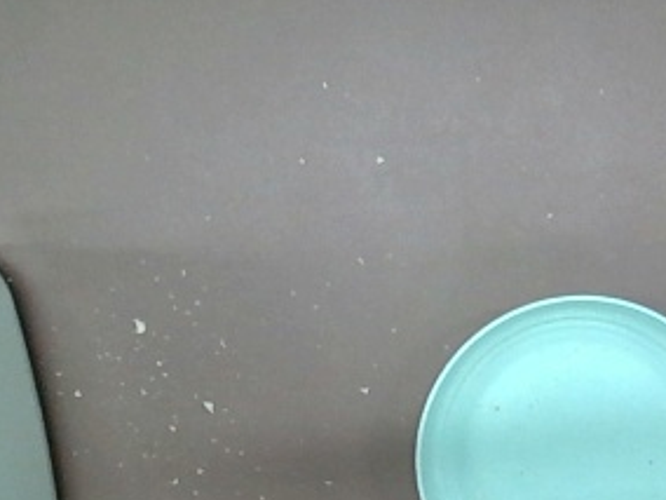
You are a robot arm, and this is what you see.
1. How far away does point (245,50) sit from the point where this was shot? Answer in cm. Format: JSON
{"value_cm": 57.9}
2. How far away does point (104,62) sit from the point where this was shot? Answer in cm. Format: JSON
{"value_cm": 59.2}
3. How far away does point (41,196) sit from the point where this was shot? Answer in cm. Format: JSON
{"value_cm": 59.6}
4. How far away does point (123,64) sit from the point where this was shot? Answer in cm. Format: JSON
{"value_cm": 59.0}
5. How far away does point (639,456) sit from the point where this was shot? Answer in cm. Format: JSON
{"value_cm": 53.5}
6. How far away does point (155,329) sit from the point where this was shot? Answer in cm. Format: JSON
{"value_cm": 58.5}
